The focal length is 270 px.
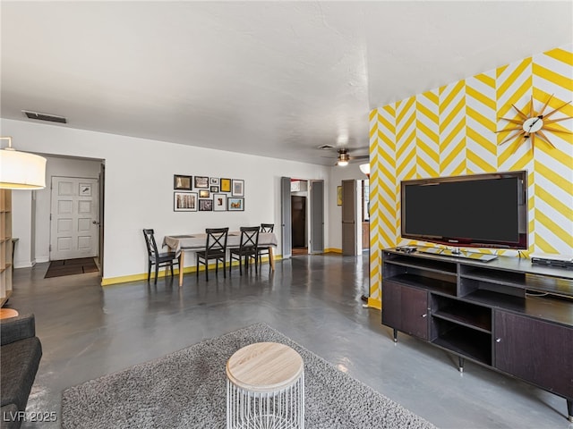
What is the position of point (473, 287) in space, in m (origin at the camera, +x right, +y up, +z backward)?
(1.52, -0.59, -2.18)

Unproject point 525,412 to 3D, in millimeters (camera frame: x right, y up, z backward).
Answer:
(1475, -1226, -1655)

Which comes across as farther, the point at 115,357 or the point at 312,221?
the point at 312,221

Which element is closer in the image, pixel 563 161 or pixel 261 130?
pixel 563 161

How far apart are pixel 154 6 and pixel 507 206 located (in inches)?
109

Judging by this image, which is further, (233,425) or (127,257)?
(127,257)

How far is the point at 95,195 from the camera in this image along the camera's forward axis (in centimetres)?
699

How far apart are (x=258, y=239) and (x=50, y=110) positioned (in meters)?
3.64

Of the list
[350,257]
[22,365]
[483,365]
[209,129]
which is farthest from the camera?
[350,257]

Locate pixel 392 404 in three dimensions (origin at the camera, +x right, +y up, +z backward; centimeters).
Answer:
(68, -121, -171)

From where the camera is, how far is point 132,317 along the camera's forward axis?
123 inches

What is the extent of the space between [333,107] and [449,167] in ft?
5.00

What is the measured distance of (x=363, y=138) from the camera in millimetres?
4848

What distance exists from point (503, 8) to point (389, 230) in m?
2.16

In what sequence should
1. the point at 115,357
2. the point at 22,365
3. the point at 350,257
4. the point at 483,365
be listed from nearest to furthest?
the point at 22,365
the point at 483,365
the point at 115,357
the point at 350,257

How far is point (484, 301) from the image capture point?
196cm

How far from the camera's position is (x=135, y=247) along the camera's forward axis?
188 inches

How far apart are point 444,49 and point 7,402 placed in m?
3.41

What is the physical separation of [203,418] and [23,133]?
180 inches

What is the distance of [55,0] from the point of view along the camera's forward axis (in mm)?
1621

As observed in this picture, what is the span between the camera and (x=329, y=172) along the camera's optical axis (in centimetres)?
790

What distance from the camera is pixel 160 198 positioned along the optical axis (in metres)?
5.06

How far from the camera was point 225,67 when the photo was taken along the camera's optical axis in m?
2.39
